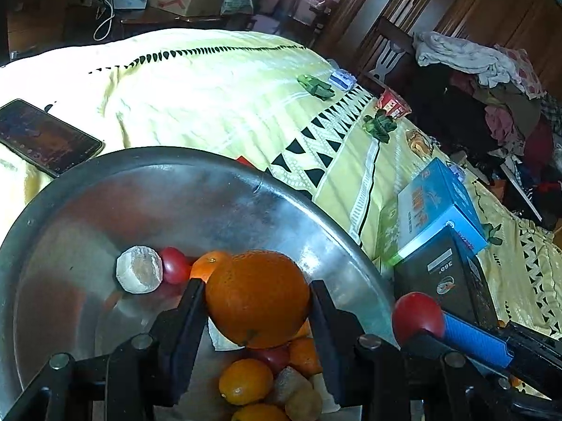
Toward which side of the frame must the dark smartphone be moved to get to the round orange mandarin? Say left or right.
Answer:
right
quick depth q: does the round orange mandarin need to go farther from the cam or closer to the cam to get to the dark smartphone?
Answer:
farther
To land on the dark smartphone, should the round orange mandarin move up or down on screen?
Answer:
up
Do you think the round orange mandarin is too wide for the gripper fingers if they open to 6 cm? Answer yes or no.
Answer:
no
